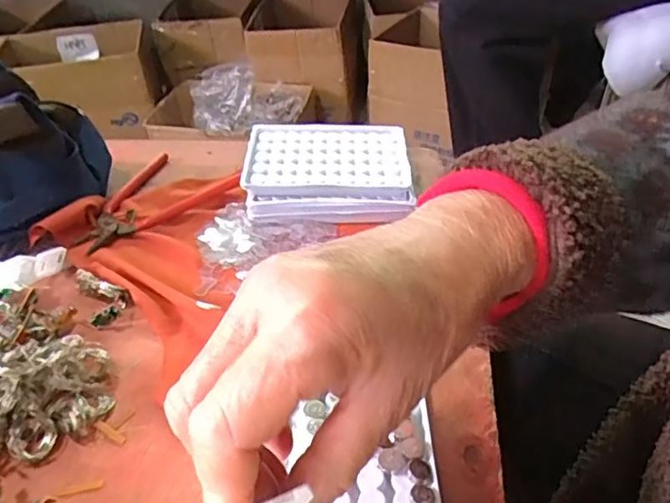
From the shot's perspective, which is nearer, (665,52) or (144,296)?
(144,296)

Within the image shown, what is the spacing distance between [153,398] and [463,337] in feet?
0.668

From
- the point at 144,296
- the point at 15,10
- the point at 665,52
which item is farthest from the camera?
the point at 15,10

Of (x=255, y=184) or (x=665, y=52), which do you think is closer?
(x=255, y=184)

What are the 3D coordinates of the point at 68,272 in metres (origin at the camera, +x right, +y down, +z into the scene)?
(-0.195, 0.016, 0.424)

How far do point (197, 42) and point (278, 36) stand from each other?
0.347 meters

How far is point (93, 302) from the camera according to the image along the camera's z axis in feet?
1.311

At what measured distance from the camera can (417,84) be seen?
1365 millimetres

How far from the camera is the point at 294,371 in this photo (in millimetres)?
163

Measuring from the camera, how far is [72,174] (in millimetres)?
474

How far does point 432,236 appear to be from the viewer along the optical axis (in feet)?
0.699

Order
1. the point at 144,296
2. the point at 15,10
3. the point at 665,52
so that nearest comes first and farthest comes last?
the point at 144,296 → the point at 665,52 → the point at 15,10

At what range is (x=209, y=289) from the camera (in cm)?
40.0

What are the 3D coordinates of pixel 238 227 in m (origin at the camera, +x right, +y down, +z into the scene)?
(-0.075, -0.018, 0.452)

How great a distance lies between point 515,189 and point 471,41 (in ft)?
3.366

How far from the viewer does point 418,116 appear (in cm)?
142.7

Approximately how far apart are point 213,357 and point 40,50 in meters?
1.918

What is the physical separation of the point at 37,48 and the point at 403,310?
1946 mm

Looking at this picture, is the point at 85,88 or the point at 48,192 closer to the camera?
the point at 48,192

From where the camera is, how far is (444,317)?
0.192 m

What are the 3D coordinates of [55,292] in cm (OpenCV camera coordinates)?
(-19.7, 2.9, 41.0)

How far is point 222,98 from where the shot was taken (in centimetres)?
145.9

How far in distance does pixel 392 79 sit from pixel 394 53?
0.064 m
